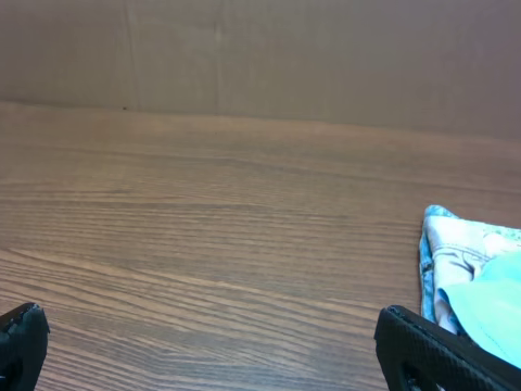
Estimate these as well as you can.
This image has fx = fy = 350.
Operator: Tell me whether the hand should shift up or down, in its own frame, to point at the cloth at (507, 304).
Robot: down
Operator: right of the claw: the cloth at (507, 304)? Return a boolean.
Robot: true
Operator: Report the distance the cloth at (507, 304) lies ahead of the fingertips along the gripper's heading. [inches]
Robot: 4.5 inches
